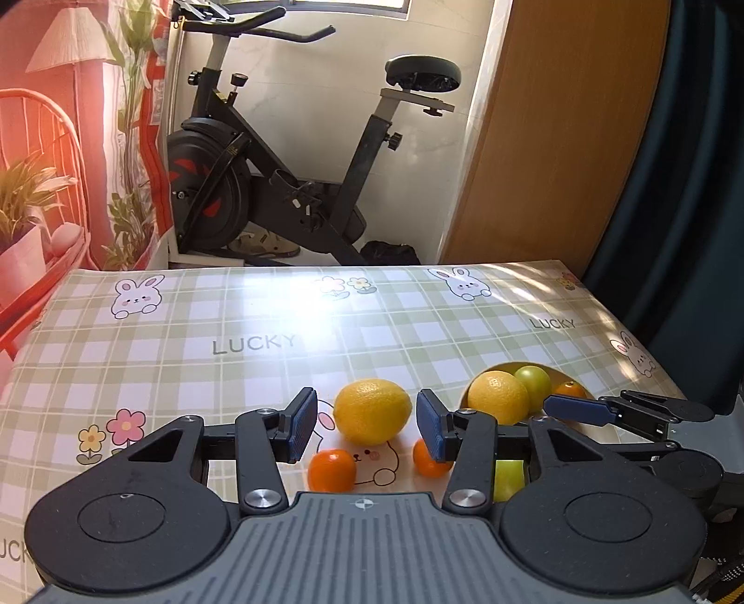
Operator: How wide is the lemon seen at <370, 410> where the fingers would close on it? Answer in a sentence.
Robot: Width-wise, the lemon seen at <370, 410> comes in at 6.0 centimetres.
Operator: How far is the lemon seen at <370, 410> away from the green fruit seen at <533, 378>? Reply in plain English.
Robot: Straight-line distance, the lemon seen at <370, 410> to the green fruit seen at <533, 378>: 16.6 centimetres.
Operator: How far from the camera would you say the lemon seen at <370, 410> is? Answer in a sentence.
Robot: As far as I can tell, the lemon seen at <370, 410> is 25.2 centimetres from the camera.
